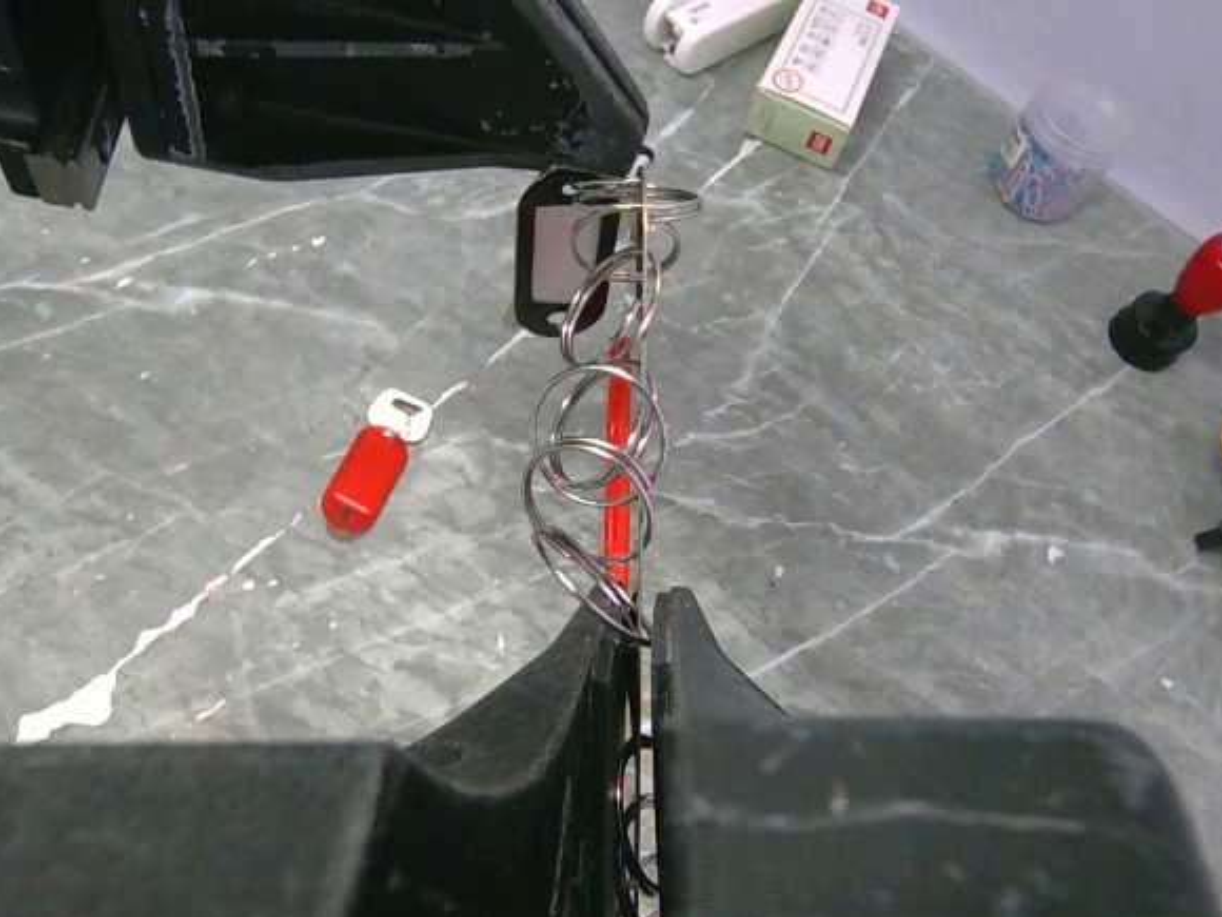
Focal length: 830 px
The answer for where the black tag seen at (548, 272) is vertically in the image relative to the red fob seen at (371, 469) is up.
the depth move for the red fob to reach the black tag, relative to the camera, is closer
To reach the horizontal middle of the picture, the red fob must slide right.
